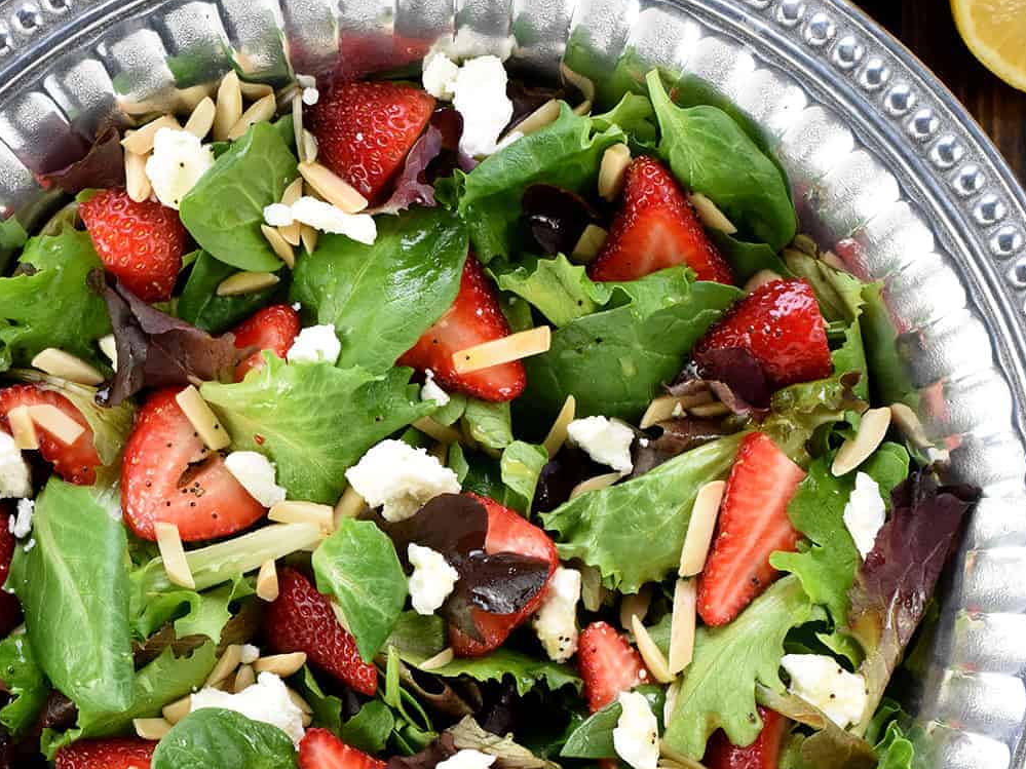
For my lab report, what is the width of the crumbled goat cheese @ 400,479? (in millimetres) Number only. 16
Before I do anything, I need to know how wide the spinach leaf @ 77,598 is. (in millimetres) Number only. 21
Teleop here, how wide is the slivered almond @ 502,350 so I can set the jaws? (in millimetres) Number only. 5
What's larger, the slivered almond @ 502,350 or the spinach leaf @ 77,598? spinach leaf
What is the depth value of the spinach leaf @ 77,598? (in millimetres) Number only. 476
